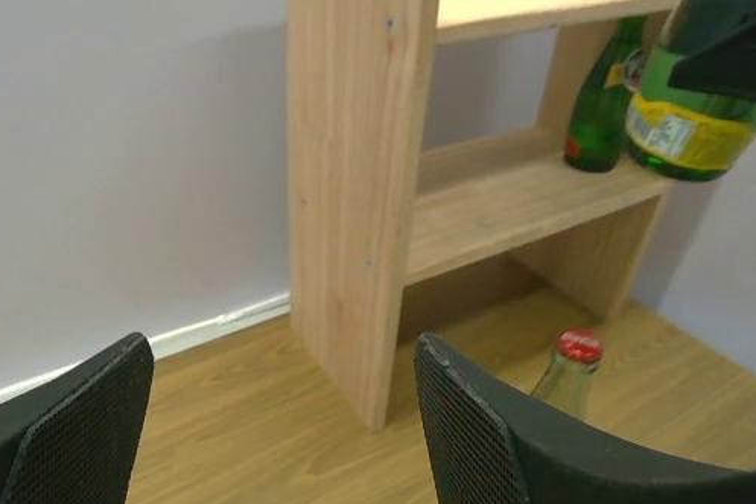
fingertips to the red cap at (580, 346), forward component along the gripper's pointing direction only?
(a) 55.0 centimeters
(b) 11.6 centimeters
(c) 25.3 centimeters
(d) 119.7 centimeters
(b)

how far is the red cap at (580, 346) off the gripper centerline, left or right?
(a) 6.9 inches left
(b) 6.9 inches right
(b)

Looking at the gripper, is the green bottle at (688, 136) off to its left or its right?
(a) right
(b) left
(a)

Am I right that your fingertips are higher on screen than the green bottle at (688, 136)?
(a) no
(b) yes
(a)

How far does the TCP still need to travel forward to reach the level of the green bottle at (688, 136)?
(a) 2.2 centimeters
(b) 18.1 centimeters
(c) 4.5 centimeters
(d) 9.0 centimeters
(b)

